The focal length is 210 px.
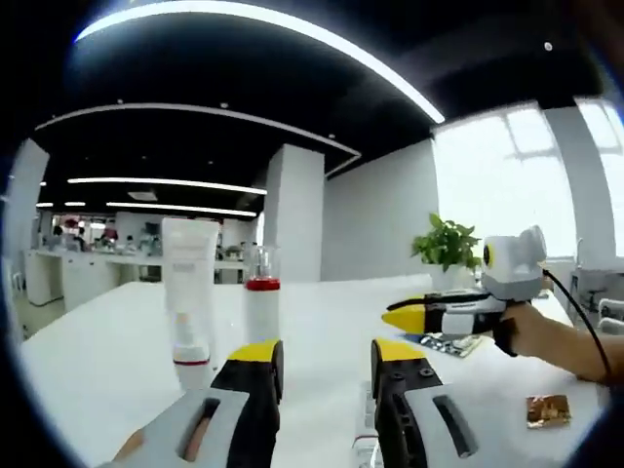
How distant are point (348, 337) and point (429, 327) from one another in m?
0.26

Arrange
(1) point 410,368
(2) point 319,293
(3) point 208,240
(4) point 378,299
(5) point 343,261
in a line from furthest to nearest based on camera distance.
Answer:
1. (5) point 343,261
2. (2) point 319,293
3. (4) point 378,299
4. (3) point 208,240
5. (1) point 410,368

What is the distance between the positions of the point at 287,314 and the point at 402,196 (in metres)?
2.67

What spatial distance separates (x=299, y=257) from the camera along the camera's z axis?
2910mm

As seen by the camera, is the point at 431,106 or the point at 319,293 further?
the point at 431,106

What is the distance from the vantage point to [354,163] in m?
3.55

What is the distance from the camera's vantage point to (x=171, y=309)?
0.493ft

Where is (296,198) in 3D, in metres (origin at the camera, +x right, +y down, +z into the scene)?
(-0.359, -0.689, 2.895)

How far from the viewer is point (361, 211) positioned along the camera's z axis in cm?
337.4

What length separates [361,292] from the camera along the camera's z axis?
847 millimetres

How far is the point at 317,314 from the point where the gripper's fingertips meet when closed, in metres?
0.42

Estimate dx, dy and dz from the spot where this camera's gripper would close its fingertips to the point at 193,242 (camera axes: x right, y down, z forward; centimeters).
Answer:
(-11.9, -5.5, 4.4)

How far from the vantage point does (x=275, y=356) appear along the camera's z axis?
0.09m

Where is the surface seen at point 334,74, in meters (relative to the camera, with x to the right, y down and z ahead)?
(0.138, -1.837, 1.642)

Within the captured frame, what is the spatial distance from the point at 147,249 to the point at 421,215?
540.2 cm

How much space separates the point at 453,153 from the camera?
6.744ft

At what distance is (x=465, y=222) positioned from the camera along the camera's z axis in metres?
1.99

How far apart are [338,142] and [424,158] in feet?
4.37

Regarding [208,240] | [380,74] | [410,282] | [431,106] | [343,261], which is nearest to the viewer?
[208,240]

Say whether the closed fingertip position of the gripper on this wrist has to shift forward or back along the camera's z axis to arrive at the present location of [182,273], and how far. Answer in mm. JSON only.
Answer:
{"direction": "forward", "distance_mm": 34}

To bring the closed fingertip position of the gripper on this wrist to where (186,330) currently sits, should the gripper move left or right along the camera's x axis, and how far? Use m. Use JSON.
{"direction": "left", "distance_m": 0.088}

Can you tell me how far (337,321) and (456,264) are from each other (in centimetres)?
64.6

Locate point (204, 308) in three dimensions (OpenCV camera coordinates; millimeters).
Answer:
(-116, 61, 174)

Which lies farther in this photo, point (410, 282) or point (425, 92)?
point (425, 92)

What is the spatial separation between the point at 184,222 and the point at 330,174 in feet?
13.49

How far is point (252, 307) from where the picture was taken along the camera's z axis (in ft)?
0.66

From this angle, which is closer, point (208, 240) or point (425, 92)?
point (208, 240)
